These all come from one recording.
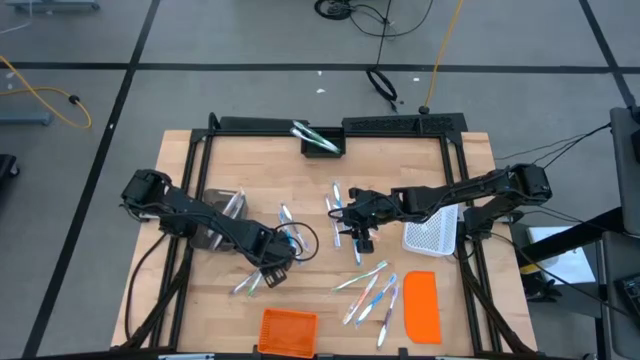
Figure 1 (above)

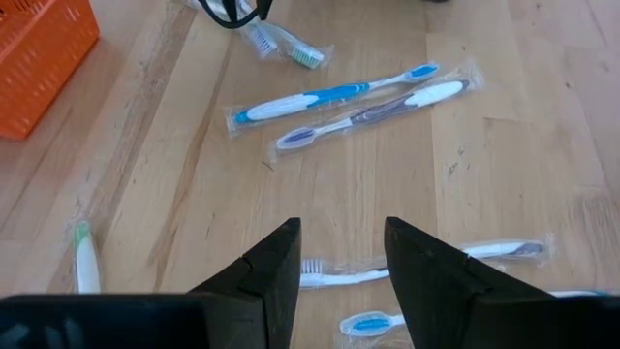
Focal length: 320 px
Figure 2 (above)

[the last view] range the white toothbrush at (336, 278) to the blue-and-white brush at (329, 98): 5.9 inches
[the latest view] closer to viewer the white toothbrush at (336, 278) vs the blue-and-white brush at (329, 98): the white toothbrush
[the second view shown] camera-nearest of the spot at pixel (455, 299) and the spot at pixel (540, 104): the spot at pixel (455, 299)
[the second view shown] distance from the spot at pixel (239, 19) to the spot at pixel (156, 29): 3.3 inches
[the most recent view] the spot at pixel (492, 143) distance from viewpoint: 10.3 inches
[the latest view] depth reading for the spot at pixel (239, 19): 11.8 inches
